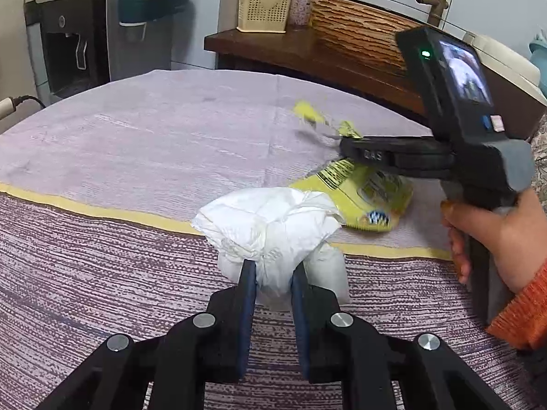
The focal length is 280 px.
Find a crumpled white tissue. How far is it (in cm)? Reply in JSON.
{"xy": [272, 226], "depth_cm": 11.7}
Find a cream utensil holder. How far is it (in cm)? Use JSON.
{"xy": [266, 5], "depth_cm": 62.7}
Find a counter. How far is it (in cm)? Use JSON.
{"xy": [64, 254], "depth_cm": 15.8}
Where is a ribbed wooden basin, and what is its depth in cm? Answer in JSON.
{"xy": [360, 27], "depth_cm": 49.9}
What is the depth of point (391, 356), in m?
0.07
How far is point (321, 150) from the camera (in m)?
0.28
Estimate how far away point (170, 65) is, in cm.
75.6
